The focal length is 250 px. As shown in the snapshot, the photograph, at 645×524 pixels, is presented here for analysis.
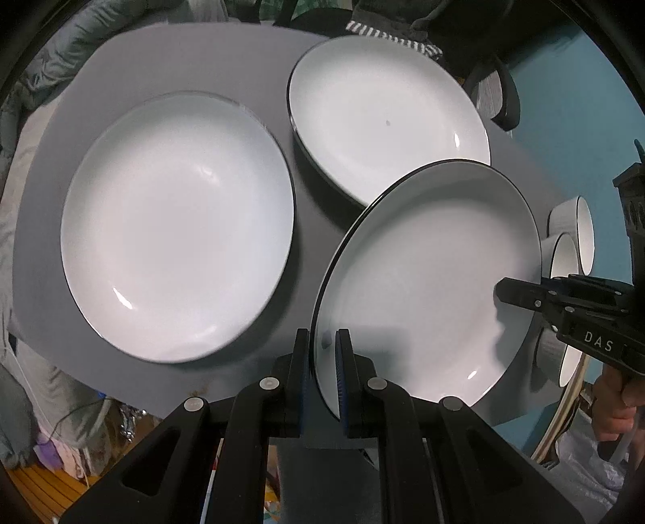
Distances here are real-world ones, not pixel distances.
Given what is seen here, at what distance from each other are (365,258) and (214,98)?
136 millimetres

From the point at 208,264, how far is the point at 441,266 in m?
0.147

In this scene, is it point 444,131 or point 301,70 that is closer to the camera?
point 301,70

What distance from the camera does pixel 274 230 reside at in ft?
0.453

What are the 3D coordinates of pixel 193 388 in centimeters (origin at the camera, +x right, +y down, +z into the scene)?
(-9.5, 8.8, 15.2)

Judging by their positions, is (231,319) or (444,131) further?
(444,131)

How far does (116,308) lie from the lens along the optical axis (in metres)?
0.127

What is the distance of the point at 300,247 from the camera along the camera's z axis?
0.164m

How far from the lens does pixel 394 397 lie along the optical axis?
0.220 ft

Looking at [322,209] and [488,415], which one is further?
[488,415]

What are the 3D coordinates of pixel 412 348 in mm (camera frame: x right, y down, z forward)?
(59, 50, 146)

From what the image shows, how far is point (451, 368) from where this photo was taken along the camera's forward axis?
15.1 centimetres

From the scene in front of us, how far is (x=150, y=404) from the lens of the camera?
14.4 cm

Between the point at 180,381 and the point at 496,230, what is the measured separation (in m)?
0.250

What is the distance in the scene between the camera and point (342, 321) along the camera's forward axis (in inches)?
5.14

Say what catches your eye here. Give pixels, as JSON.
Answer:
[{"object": "grey bench", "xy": [169, 61]}]

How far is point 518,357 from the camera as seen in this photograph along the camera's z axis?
0.722 feet

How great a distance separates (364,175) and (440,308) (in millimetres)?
103
